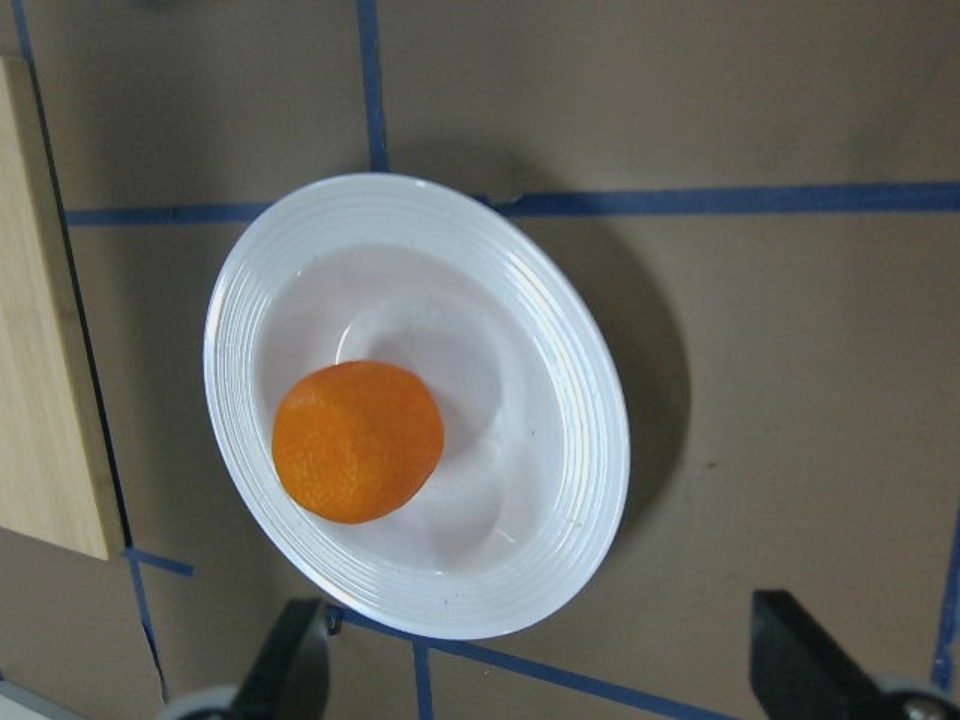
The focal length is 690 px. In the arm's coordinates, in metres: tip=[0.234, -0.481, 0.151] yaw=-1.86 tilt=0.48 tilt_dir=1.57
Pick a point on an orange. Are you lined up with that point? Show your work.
Orange: pixel (357, 428)
Going straight down, the gripper lands at: (672, 424)
Offset right in the picture ~ -0.117 m
Offset up in the picture ~ 0.002 m
Picture right, in the arm's axes = (cos(yaw), sin(yaw)) = (cos(-1.86), sin(-1.86)) = (-0.285, -0.958)
Picture up, in the arm's axes = (-sin(yaw), cos(yaw)) = (0.958, -0.285)
Move = offset right * picture right + offset up * picture up = -0.117 * (-0.285, -0.958) + 0.002 * (0.958, -0.285) = (0.035, 0.112) m
Goal = tip + move = (0.234, -0.481) + (0.035, 0.112) = (0.269, -0.369) m
Distance to move = sqrt(0.035**2 + 0.112**2) = 0.117 m
Lined up (within 0.02 m)? 0.117 >= 0.02, so no
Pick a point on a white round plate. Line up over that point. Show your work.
White round plate: pixel (375, 266)
Going straight down, the gripper lands at: (672, 424)
Offset right in the picture ~ -0.130 m
Offset up in the picture ~ 0.066 m
Picture right, in the arm's axes = (cos(yaw), sin(yaw)) = (cos(-1.86), sin(-1.86)) = (-0.285, -0.958)
Picture up, in the arm's axes = (-sin(yaw), cos(yaw)) = (0.958, -0.285)
Move = offset right * picture right + offset up * picture up = -0.130 * (-0.285, -0.958) + 0.066 * (0.958, -0.285) = (0.100, 0.106) m
Goal = tip + move = (0.234, -0.481) + (0.100, 0.106) = (0.334, -0.375) m
Distance to move = sqrt(0.100**2 + 0.106**2) = 0.146 m
Lined up before the move (within 0.02 m)? 0.146 >= 0.02, so no
